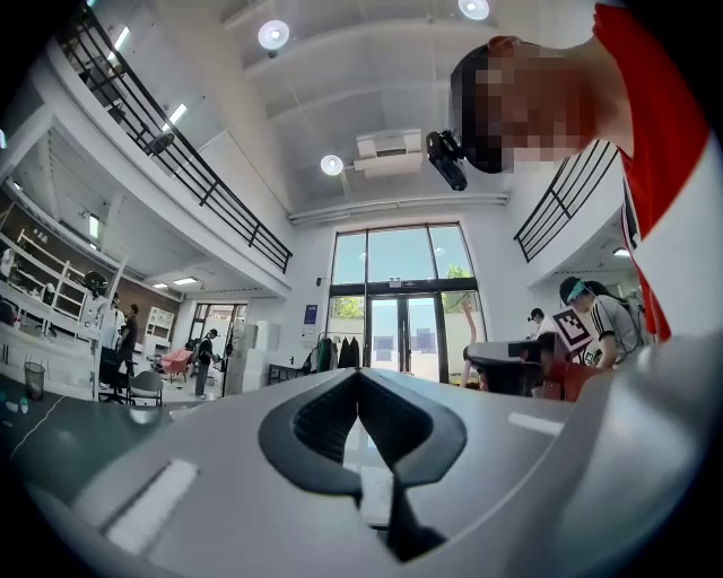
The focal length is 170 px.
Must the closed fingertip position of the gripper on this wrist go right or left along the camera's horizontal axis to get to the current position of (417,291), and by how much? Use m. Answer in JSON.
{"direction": "right", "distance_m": 1.402}

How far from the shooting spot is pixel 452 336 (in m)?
3.472

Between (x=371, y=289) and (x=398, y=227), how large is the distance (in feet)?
7.059

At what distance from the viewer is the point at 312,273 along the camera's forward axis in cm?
448.4

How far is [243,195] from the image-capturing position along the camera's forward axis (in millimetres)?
3149

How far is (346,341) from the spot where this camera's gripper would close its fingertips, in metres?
3.564

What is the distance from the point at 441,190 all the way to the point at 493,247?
221.5 centimetres

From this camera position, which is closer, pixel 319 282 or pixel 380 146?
pixel 380 146

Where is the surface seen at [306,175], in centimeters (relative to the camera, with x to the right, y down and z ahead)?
(-161.1, -344.2, 463.4)

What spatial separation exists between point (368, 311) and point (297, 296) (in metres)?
1.873

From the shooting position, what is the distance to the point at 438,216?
4.441 metres

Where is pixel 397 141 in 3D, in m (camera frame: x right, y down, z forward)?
(0.855, -3.230, 3.085)

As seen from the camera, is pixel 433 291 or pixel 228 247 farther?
pixel 433 291

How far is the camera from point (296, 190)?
16.027ft

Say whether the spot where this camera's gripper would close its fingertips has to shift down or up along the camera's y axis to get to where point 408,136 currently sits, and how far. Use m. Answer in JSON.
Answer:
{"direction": "up", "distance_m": 3.492}

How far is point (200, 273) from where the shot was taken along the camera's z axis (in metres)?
3.570

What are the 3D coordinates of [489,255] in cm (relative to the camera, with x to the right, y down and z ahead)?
(334.5, -78.2, 370.4)

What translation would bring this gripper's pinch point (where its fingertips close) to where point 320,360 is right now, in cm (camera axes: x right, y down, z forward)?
(-77.2, 143.3, 308.0)

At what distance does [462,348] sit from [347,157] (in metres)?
5.629

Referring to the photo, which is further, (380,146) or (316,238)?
(316,238)

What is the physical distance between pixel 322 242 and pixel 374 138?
3.059 meters

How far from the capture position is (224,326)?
4779 millimetres

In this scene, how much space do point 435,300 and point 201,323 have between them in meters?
8.042

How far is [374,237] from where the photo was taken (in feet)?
16.156

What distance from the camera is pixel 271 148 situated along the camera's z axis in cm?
353.5
